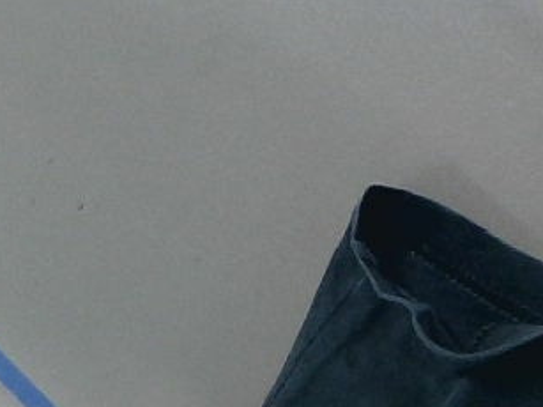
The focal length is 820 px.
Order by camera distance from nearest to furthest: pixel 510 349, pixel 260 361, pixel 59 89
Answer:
pixel 510 349 → pixel 260 361 → pixel 59 89

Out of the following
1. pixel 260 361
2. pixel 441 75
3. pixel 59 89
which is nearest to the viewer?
pixel 441 75

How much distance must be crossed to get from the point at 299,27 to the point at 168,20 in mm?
49

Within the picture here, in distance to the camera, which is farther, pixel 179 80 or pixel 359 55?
pixel 179 80

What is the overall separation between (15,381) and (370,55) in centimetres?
19.0

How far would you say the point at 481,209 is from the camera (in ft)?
0.858

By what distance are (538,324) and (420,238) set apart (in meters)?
0.047

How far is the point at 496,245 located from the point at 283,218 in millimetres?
76

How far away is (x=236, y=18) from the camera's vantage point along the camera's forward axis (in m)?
0.292

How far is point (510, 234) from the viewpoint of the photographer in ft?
0.847

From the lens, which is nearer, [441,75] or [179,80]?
[441,75]

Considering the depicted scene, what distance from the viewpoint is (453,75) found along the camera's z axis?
0.263m

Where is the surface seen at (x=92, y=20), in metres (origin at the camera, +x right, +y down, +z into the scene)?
(-0.064, -0.066, 0.314)

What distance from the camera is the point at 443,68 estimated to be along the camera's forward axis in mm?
265

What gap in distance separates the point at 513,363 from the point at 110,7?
0.623 feet

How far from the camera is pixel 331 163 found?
0.281 m

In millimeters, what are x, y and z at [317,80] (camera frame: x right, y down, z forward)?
(16, -42, 282)

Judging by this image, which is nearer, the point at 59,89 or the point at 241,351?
the point at 241,351

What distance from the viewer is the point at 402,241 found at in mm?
267

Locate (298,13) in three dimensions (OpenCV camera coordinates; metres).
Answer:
(0.009, -0.064, 0.283)

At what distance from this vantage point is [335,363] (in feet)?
0.893

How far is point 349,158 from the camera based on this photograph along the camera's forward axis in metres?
0.278

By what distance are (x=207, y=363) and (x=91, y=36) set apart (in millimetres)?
127
